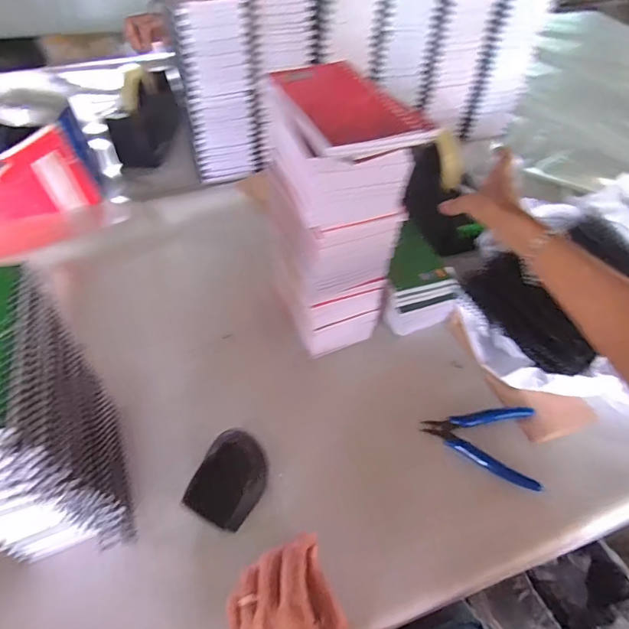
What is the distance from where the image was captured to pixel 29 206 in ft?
2.08

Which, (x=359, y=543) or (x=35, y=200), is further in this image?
(x=35, y=200)

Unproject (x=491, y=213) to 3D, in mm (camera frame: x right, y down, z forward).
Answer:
(189, -108, 476)

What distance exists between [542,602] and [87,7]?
1.90m

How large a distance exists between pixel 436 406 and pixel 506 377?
86 mm

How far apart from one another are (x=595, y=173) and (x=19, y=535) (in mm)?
955

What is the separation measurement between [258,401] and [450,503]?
230 mm

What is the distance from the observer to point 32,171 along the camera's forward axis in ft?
1.95

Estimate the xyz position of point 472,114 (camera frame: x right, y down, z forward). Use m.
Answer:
(0.283, -0.358, 0.799)

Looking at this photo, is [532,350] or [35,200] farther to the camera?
[35,200]

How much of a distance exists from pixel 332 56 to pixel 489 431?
0.57 m

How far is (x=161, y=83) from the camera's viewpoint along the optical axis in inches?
30.87

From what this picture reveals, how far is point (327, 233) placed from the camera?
39.3 cm

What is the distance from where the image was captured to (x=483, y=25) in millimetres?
684

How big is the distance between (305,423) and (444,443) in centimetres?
15.2

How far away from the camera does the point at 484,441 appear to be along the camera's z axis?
19.00 inches

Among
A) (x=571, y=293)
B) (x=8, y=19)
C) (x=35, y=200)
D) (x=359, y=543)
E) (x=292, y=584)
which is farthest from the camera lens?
(x=8, y=19)

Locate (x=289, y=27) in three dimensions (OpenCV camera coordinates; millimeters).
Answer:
(-34, -391, 607)

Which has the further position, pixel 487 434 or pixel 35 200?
pixel 35 200

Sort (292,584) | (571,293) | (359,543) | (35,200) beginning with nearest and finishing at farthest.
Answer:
(292,584), (571,293), (359,543), (35,200)

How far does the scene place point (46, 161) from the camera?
60.6cm

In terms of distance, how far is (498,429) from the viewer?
1.586ft

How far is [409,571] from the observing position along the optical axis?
0.43 metres
